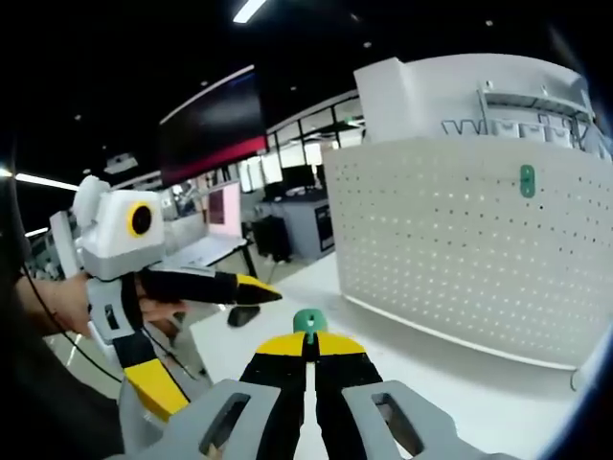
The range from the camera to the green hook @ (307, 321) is 0.4ft.
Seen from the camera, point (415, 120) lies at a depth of 6.7ft.
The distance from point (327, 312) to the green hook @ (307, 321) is 1.3ft.
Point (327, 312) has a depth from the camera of 1.6ft.
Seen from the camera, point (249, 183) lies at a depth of 18.4ft.
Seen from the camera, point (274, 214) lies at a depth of 9.3ft.
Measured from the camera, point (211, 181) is 11.8ft away.
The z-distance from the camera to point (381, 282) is 1.4ft.
